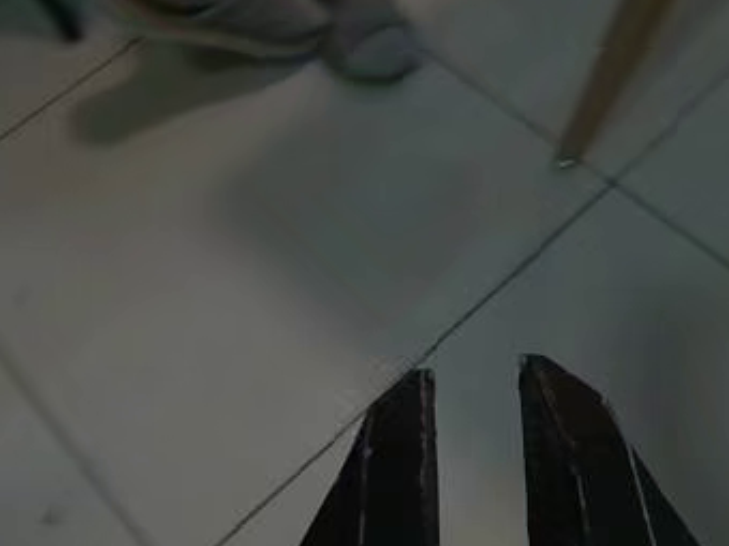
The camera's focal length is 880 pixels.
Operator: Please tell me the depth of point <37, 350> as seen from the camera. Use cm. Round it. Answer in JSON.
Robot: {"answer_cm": 86}
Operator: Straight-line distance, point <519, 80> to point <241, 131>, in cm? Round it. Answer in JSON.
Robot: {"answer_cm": 30}
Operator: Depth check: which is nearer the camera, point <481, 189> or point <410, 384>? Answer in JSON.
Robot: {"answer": "point <410, 384>"}
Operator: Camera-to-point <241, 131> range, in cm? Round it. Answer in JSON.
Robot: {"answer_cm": 95}
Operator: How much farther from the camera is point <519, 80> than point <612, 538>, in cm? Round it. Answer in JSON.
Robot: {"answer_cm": 85}
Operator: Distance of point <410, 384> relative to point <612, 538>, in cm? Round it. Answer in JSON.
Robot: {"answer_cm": 3}
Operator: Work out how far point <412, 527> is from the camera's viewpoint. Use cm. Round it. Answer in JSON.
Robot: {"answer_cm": 8}
